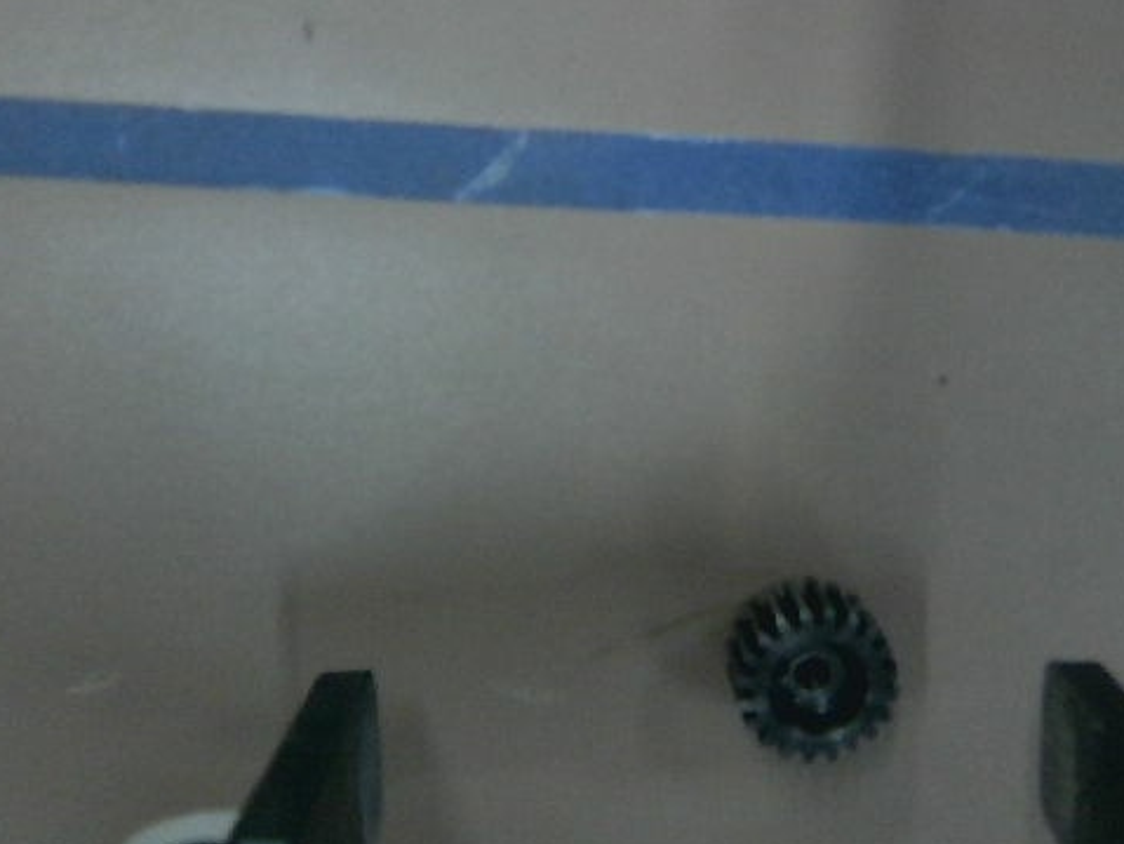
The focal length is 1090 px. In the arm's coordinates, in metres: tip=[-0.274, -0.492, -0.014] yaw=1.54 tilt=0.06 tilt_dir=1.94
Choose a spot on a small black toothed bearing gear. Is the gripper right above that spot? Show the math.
Small black toothed bearing gear: pixel (812, 673)
Where the gripper would land: (702, 689)
Offset right in the image ≈ 0.013 m
Offset up in the image ≈ 0.007 m
Image right, in the arm's axes = (cos(yaw), sin(yaw)) = (cos(1.54), sin(1.54)) = (0.031, 1.000)
Image up, in the arm's axes = (-sin(yaw), cos(yaw)) = (-1.000, 0.031)
Move = offset right · image right + offset up · image up = 0.013 · (0.031, 1.000) + 0.007 · (-1.000, 0.031) = (-0.007, 0.013) m
Target = tip + move = (-0.274, -0.492) + (-0.007, 0.013) = (-0.281, -0.479) m
Length of the move = √((-0.007)² + 0.013²) = 0.015 m
Lined up (within 0.02 m)? 0.015 < 0.02, so yes
